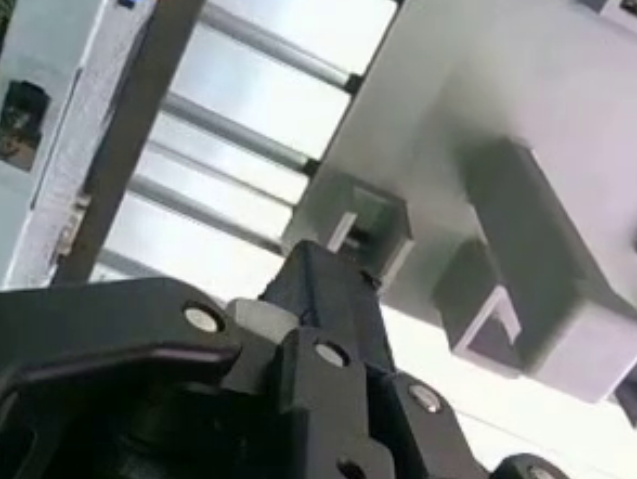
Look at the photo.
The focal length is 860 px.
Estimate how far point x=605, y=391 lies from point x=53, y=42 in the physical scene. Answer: Estimated: 17.7 centimetres.
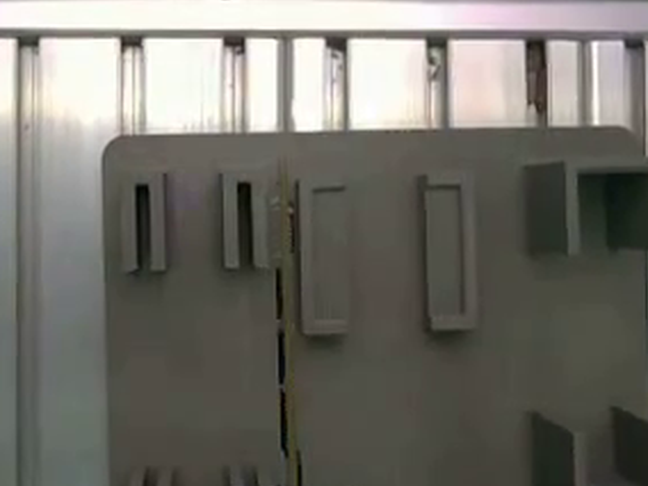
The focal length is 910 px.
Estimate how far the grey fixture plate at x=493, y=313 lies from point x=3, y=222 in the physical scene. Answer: Estimated: 19.2 centimetres.
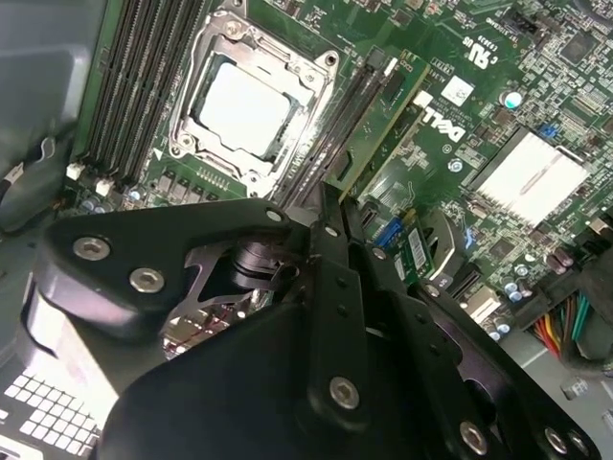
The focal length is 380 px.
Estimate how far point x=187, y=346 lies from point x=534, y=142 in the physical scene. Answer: Estimated: 25.4 centimetres.
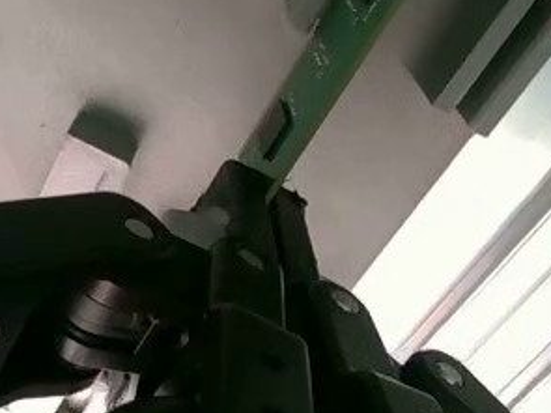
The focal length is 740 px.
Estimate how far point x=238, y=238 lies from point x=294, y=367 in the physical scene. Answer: Estimated: 3.9 centimetres.
